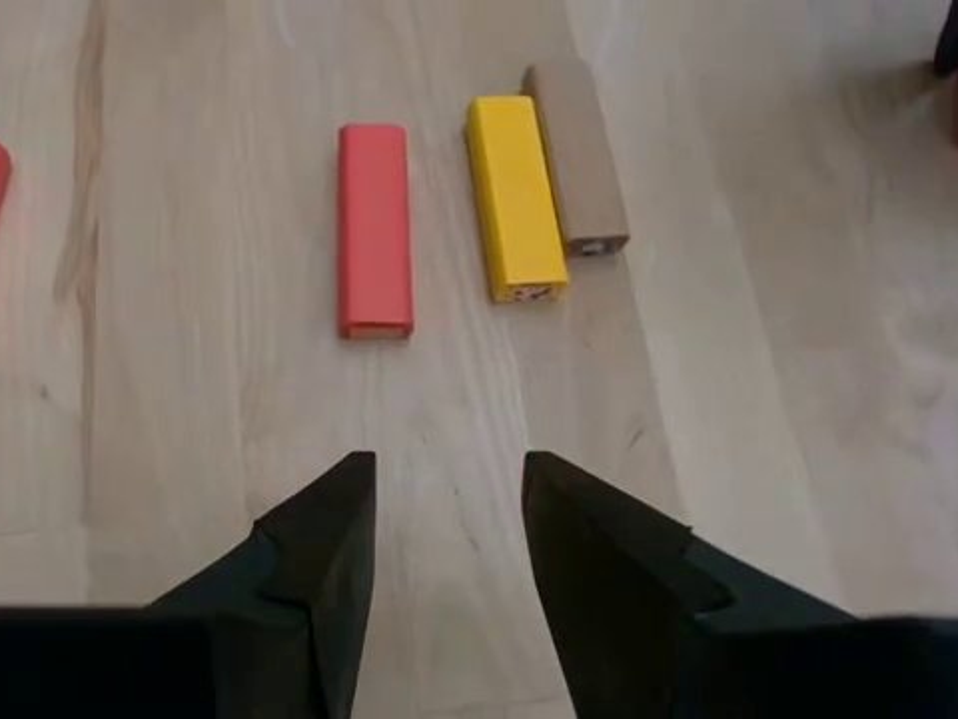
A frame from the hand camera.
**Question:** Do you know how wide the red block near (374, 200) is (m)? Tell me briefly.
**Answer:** A gripper closing on the red block near (374, 200) needs an opening of about 0.024 metres.

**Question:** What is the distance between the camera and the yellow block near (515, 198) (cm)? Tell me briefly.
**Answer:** The yellow block near (515, 198) sits 22.3 centimetres from the camera.

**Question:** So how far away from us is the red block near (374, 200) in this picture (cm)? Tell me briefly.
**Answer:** The estimated depth of the red block near (374, 200) from the camera is 21.9 centimetres.

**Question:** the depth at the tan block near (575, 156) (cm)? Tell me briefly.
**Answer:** Relative to the camera, the tan block near (575, 156) sits at a depth of 23.1 centimetres.

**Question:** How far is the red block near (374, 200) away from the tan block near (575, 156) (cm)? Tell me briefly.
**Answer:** The distance from the red block near (374, 200) to the tan block near (575, 156) is 7.5 centimetres.

